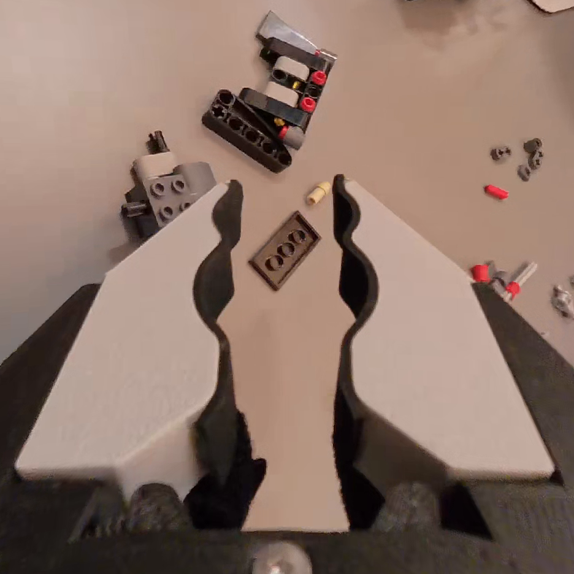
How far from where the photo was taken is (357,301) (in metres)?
0.11

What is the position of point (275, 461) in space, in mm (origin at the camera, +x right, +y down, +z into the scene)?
(-4, 60, 184)

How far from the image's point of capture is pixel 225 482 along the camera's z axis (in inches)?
6.72

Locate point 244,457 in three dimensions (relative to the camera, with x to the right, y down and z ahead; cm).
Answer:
(-1.4, 5.6, 17.7)

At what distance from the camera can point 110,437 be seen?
69mm

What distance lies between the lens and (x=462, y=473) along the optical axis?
66mm

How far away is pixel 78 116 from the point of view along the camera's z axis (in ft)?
0.54

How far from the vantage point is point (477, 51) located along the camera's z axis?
0.30 m

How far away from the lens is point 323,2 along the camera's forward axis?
0.771 ft

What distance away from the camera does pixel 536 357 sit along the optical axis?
0.08 m

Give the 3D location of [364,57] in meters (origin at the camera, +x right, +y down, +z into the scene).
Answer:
(0.040, -0.120, 0.243)

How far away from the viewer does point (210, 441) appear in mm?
75
